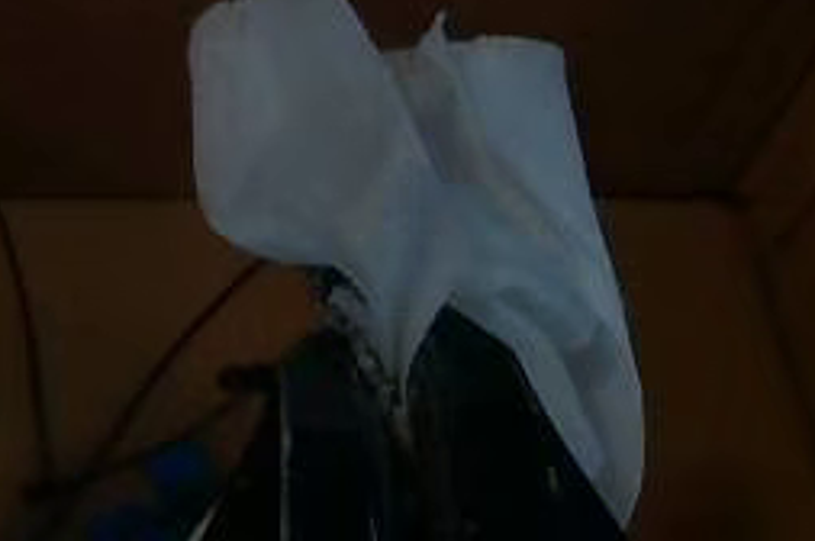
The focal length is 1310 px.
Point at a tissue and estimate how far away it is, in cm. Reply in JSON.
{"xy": [410, 201], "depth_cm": 11.3}
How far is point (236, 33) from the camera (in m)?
0.131
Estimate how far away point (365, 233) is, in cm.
11.2
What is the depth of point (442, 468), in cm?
8.0
